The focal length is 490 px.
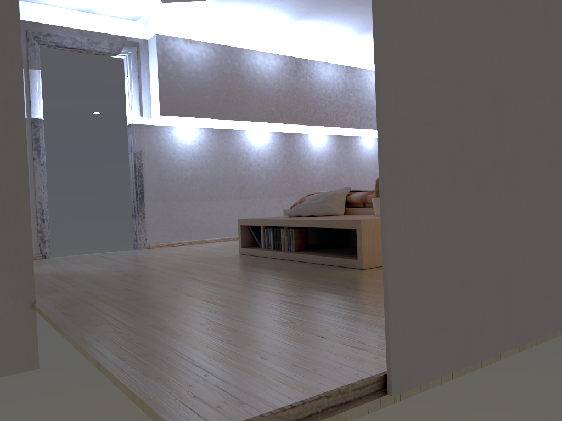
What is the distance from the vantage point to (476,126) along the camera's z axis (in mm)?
1272

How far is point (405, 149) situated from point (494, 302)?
1.73ft

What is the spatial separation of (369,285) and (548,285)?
41.0 inches

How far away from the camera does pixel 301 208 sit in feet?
13.2

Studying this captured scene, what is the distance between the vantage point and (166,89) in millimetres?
5023

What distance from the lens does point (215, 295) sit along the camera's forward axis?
7.76 ft

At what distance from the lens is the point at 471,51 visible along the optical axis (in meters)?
1.26

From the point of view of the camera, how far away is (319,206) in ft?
13.0

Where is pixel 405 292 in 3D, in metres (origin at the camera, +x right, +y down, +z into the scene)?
(0.28, 0.19, 1.11)

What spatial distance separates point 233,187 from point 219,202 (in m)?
0.26

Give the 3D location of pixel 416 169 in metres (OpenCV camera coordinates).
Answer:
(0.32, -0.10, 1.13)

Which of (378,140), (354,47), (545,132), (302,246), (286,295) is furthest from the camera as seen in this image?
(354,47)

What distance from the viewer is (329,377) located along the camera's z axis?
3.96 ft

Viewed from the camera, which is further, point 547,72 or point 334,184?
point 334,184

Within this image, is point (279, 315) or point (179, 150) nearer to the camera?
point (279, 315)

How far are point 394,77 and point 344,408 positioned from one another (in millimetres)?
731

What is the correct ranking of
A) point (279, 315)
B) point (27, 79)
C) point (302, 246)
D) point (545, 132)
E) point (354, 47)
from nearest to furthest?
point (545, 132), point (279, 315), point (302, 246), point (27, 79), point (354, 47)

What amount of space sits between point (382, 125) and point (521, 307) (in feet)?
2.41

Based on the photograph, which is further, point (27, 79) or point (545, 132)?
point (27, 79)

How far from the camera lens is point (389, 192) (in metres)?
1.08

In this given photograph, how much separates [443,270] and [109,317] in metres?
1.41

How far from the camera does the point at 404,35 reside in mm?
1112

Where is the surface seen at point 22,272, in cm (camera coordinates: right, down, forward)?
(-125, 30, 235)
